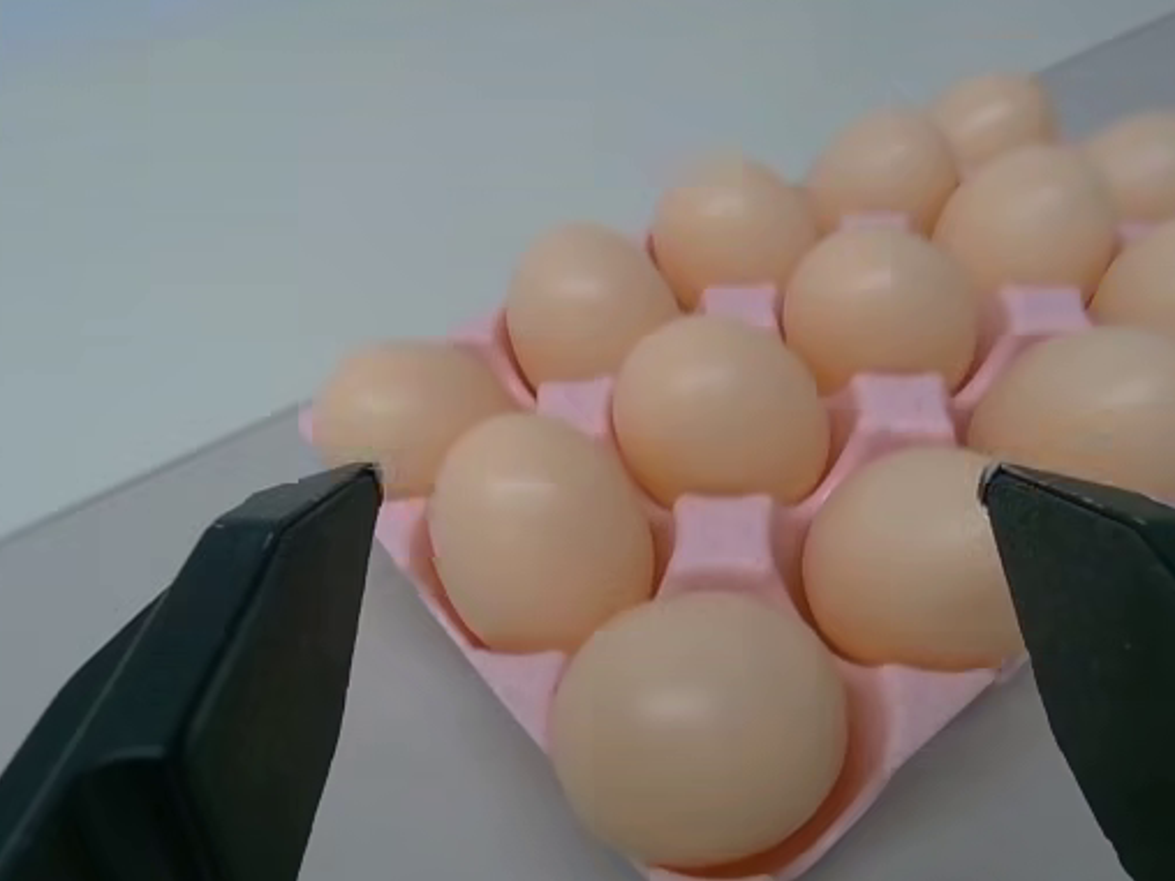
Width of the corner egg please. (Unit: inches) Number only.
1.7
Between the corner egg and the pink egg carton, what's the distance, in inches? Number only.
1.6
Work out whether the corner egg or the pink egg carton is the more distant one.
pink egg carton
